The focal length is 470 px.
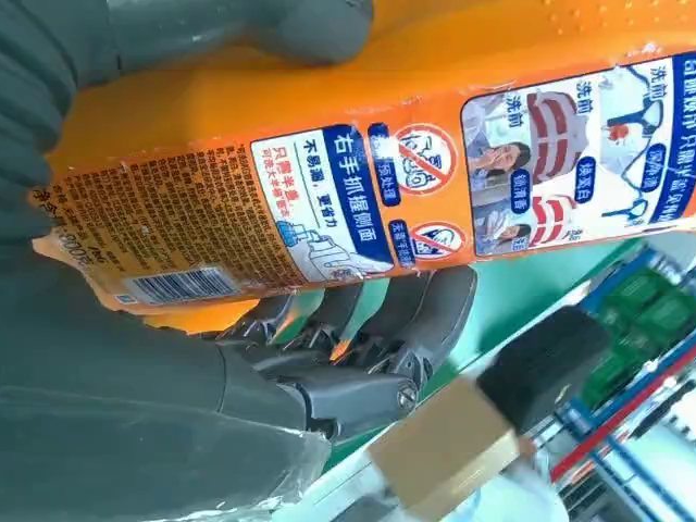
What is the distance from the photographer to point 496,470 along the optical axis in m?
0.831

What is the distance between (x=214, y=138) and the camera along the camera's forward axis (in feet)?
0.360

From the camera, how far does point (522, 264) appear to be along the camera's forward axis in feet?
2.089

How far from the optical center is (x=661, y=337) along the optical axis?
2.554 m

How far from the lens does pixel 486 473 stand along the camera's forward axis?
2.662ft

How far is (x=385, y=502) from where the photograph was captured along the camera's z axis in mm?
1101

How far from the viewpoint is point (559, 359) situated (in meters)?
0.803

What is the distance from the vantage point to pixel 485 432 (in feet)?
2.446

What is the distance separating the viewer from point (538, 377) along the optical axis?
2.612 feet
